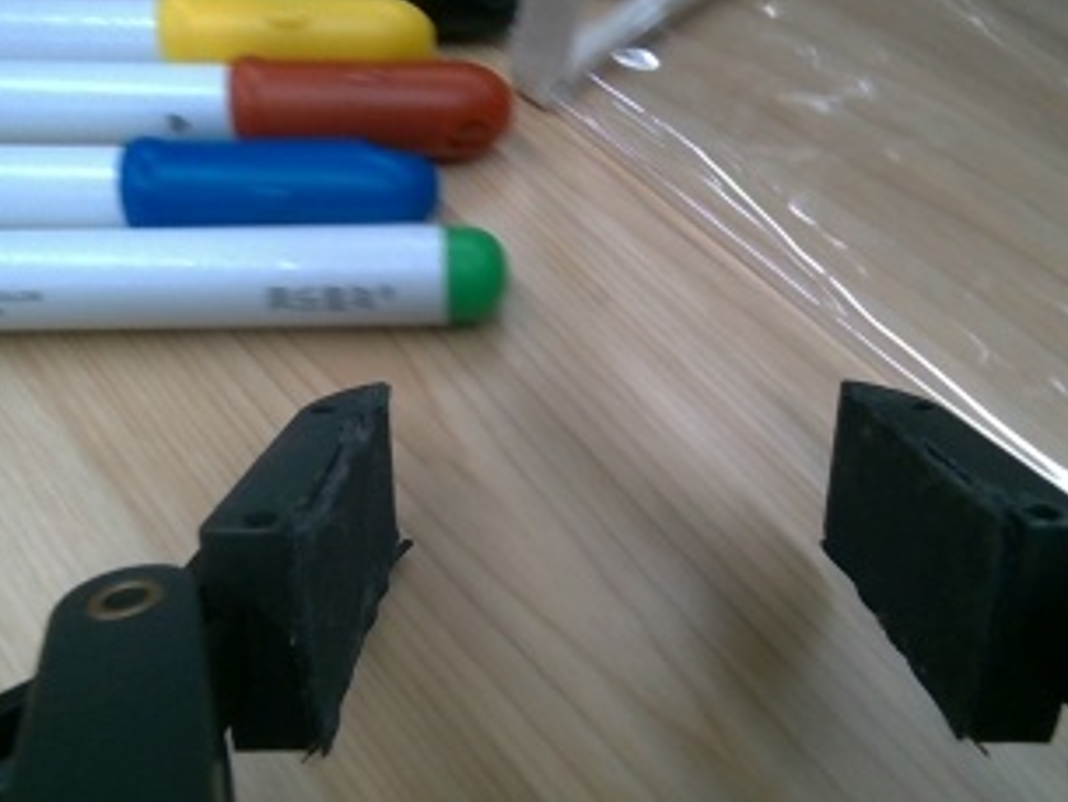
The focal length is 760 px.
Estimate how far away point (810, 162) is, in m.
0.15
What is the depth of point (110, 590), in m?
0.06
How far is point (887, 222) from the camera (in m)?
0.14
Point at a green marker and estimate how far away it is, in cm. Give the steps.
Position in the image: (159, 278)
Edge pixels: (157, 229), (157, 327)
Apparent size = 327 - 229 = 98 px
Real size ≈ 1.5 cm
Depth = focal length * real size / apparent size = 760 * 1.5 / 98 = 11.6 cm
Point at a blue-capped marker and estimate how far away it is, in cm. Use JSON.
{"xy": [271, 183], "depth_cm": 11.9}
